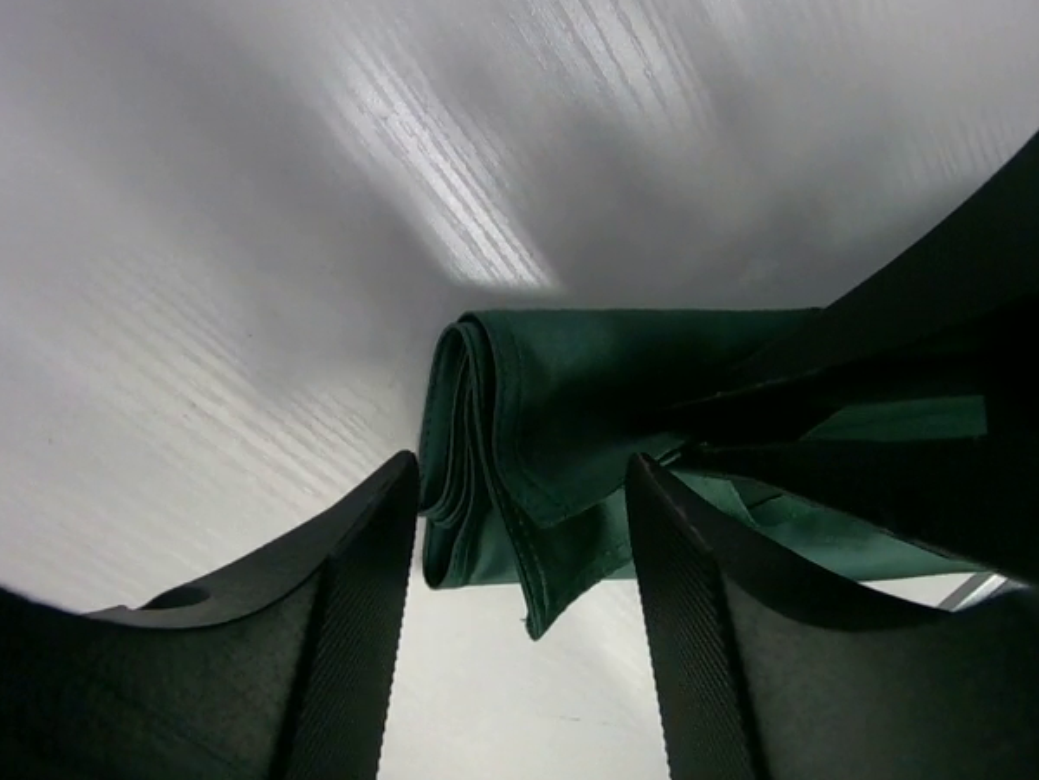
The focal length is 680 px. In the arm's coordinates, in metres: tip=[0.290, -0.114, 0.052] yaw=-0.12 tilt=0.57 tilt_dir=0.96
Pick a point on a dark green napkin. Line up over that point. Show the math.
Dark green napkin: at (542, 399)
Where the gripper would land: (510, 455)
Offset right in the picture: about 0.010 m
Offset up in the picture: about 0.010 m
Picture right, in the arm's axes = (cos(yaw), sin(yaw)) = (cos(-0.12), sin(-0.12)) = (0.993, -0.120)
Picture up, in the arm's axes = (-sin(yaw), cos(yaw)) = (0.120, 0.993)
Move = offset right * picture right + offset up * picture up = 0.010 * (0.993, -0.120) + 0.010 * (0.120, 0.993) = (0.011, 0.009) m
New position = tip + move = (0.290, -0.114) + (0.011, 0.009) = (0.301, -0.105) m
Length of the move = sqrt(0.011^2 + 0.009^2) = 0.014 m
Lined up already (within 0.02 m)? 0.014 < 0.02, so yes
